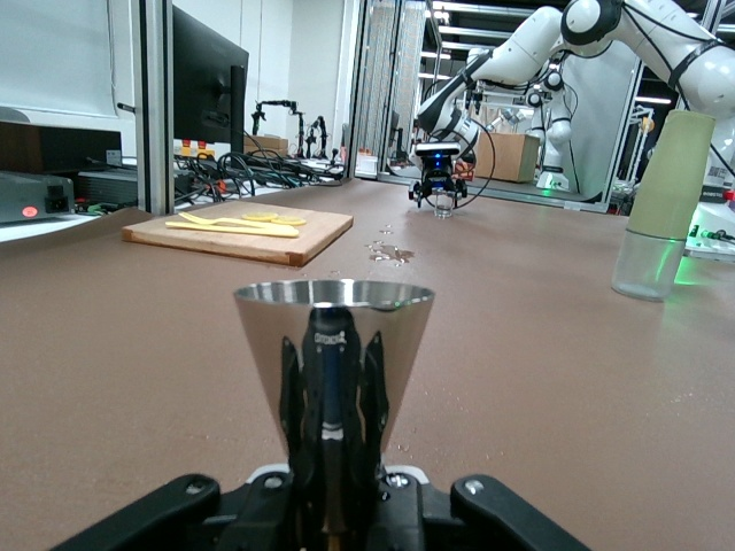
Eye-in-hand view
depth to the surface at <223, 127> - 56 inches
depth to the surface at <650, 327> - 19 inches
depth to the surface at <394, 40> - 85 inches
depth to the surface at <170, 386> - 11 inches
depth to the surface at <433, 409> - 11 inches
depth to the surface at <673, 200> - 21 inches
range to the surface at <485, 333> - 16 inches
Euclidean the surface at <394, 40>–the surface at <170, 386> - 90 inches
